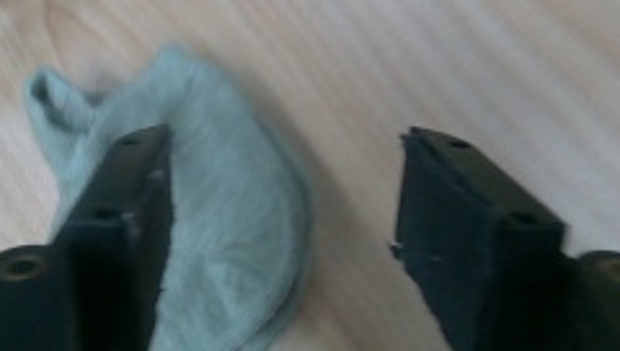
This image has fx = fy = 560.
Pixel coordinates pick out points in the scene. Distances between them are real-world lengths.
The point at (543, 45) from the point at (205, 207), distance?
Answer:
about 0.105 m
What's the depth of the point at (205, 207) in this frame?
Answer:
about 0.149 m
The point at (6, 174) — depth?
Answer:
about 0.157 m
